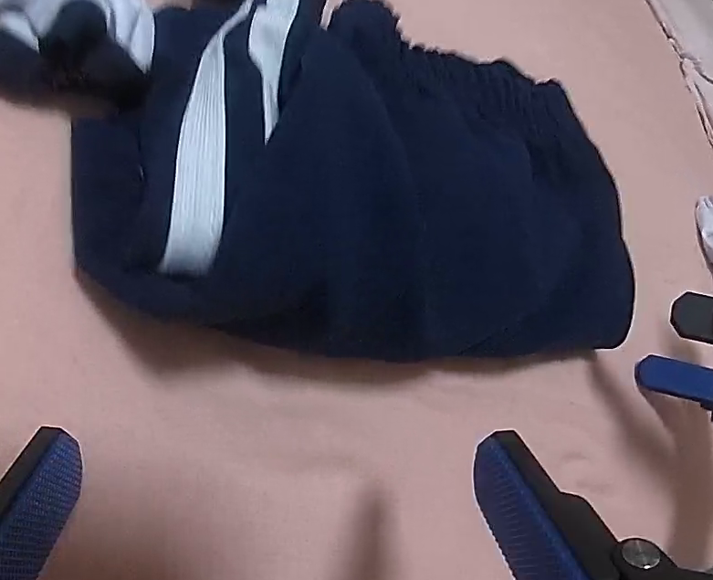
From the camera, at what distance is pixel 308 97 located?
0.125m

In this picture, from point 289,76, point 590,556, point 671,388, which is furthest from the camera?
point 671,388

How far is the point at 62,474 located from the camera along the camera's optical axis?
90 millimetres

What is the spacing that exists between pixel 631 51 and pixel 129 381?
0.582 metres

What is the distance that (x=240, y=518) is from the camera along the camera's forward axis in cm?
12.8

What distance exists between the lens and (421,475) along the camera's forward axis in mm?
164

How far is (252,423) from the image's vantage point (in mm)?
138

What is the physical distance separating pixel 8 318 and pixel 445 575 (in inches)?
5.79

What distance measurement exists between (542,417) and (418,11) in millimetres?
202

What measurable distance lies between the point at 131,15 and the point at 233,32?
0.029 metres

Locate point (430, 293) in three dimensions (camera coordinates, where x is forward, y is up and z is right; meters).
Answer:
(0.140, -0.001, 0.019)

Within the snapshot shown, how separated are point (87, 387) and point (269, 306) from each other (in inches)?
1.91

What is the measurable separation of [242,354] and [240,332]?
0.42 inches

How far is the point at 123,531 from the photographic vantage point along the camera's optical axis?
0.112m

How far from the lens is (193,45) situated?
0.433 ft

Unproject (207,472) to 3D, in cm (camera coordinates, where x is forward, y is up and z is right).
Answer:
(12.8, -4.5, -3.6)

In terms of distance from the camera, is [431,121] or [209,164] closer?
[209,164]

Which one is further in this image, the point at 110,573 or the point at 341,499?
the point at 341,499

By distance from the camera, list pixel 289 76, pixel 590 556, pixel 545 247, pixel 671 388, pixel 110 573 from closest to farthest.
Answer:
pixel 590 556 → pixel 110 573 → pixel 289 76 → pixel 545 247 → pixel 671 388

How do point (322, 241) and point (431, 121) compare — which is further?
point (431, 121)

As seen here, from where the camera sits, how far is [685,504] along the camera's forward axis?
27.5 centimetres

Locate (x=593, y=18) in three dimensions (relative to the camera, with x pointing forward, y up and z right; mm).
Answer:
(460, 257, 240)

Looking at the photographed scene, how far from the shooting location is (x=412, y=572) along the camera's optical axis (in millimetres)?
153
